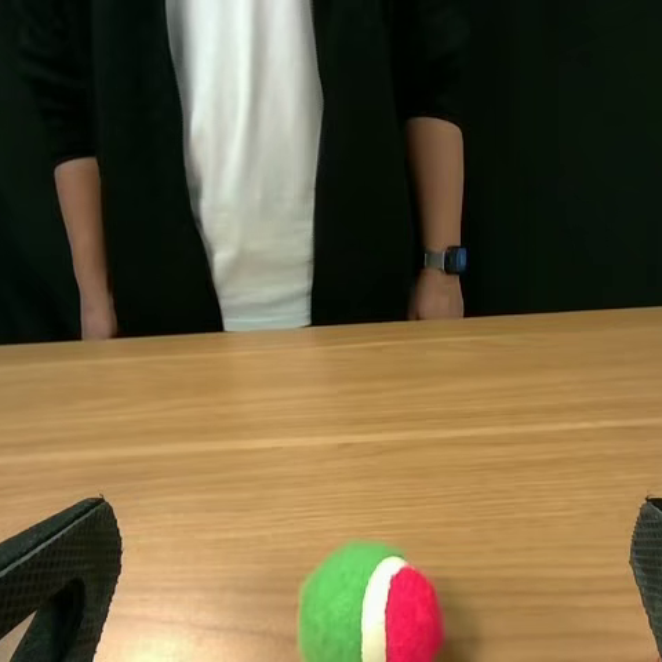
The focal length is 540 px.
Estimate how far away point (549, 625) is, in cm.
27.1
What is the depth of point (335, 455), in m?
0.413
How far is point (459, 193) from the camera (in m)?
0.702
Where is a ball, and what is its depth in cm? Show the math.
Pixel: (368, 607)
Endpoints: (299, 602), (437, 602)
Apparent size = 437 - 299 = 138 px
True size ≈ 6.1 cm
Depth = focal length × true size / apparent size = 540 × 6.1 / 138 = 23.9 cm
